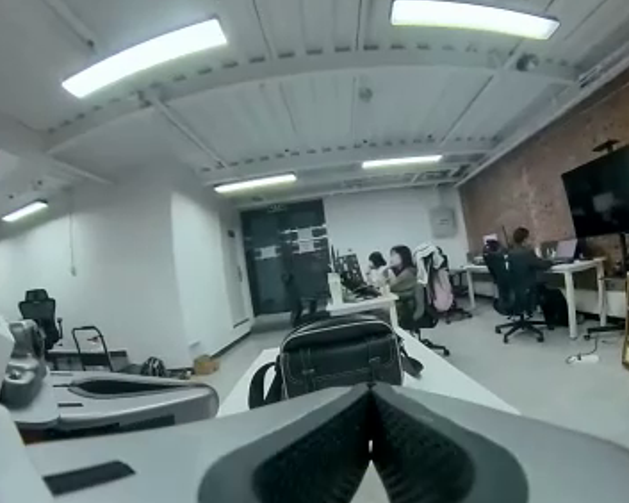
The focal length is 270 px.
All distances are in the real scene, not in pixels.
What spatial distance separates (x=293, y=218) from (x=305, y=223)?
0.871 feet

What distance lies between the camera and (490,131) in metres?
3.42

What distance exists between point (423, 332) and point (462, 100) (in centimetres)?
305.7

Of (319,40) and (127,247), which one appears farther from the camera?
(127,247)

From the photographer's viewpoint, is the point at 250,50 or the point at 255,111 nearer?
the point at 250,50

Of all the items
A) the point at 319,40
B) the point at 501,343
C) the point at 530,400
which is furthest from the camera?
the point at 501,343

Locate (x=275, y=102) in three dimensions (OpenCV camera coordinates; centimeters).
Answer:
(-46.5, -158.4, 276.1)

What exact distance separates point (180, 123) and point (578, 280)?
4883 millimetres

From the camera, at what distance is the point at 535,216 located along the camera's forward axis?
295.9 cm

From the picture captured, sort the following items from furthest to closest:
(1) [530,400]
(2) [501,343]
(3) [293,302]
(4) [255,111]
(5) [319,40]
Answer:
(3) [293,302], (4) [255,111], (2) [501,343], (5) [319,40], (1) [530,400]

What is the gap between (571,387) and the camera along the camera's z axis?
1186 mm

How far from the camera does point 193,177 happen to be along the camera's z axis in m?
4.17

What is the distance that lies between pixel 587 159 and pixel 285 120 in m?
3.50

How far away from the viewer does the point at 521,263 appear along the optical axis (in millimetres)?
2220

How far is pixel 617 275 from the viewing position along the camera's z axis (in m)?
1.44

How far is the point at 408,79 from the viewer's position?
2394 millimetres

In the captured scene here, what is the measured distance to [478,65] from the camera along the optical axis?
1.87 meters

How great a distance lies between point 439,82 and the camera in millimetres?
2408

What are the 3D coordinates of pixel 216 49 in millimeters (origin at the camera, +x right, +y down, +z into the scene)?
(-839, -1581, 1891)

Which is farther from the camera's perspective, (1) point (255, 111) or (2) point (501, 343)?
(1) point (255, 111)

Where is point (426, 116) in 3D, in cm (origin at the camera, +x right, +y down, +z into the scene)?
(138.8, -177.6, 310.4)

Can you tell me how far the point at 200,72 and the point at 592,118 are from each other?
12.649 ft

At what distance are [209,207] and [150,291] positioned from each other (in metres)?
1.77
